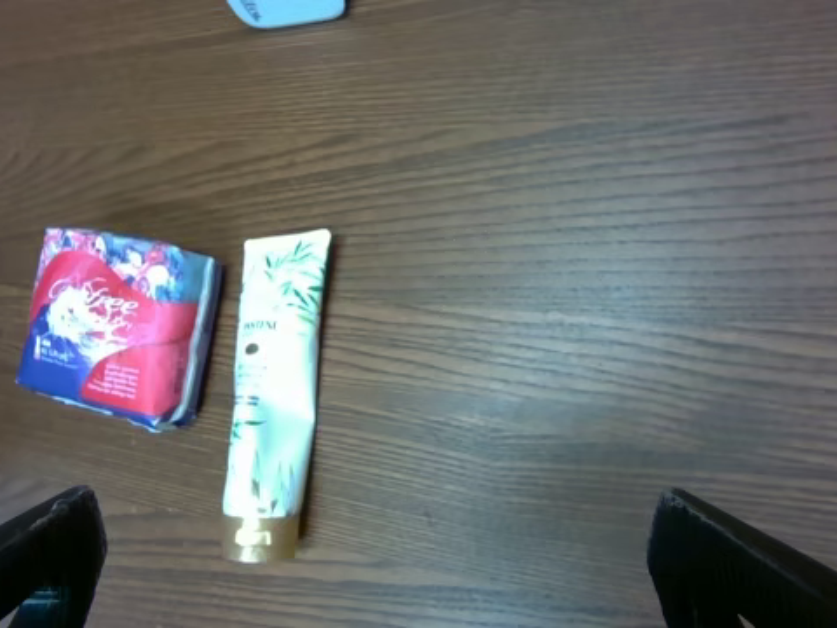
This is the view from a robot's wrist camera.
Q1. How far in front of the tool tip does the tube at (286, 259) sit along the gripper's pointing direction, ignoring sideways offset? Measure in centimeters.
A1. Approx. 29.0 cm

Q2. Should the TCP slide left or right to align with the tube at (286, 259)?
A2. Left

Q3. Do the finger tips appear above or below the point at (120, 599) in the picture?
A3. Above

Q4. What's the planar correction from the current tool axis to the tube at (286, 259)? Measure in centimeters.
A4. Left: 6.0 cm, down: 5.5 cm

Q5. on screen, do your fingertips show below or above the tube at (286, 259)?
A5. Below

